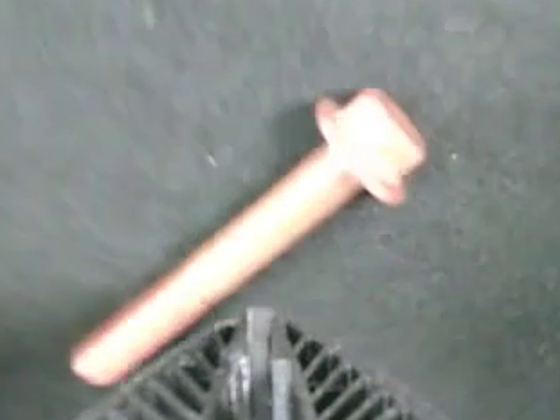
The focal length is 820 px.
Please report the distance between the lens and the surface at (359, 402). Answer in m. 0.107
In three-dimensional space, how far apart are the surface at (245, 91) and the surface at (254, 69) (m)? 0.004
Guess how far the surface at (78, 96) is from the lens. Answer in m. 0.153
Next, the distance between the surface at (26, 287) and the surface at (220, 44). Answer in m. 0.061
